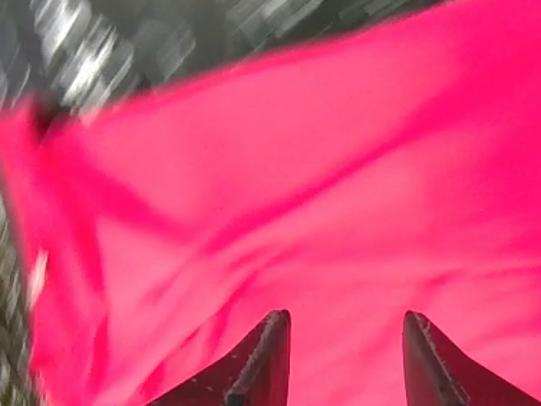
> For this image, determine the depth of the spot at (432, 382).
3.6 inches.
> Need depth of the spot at (226, 227) from the camera.
13.1 inches.
> I'd like the distance from the camera to the spot at (378, 332).
11.5 inches.
> Can you tell if the spot at (418, 62) is more than 4.5 inches away from the camera? (Y/N)
Y.
> At what distance from the camera does the spot at (313, 340) appear?
12.6 inches.
> What depth does the camera see the spot at (492, 149) at?
9.3 inches.
> What's the as-the-crow-flies distance from the spot at (313, 340) to the spot at (432, 382)?
9.2 inches.
> Work out how far the spot at (434, 378) is from the camera's viewpoint.
3.6 inches.
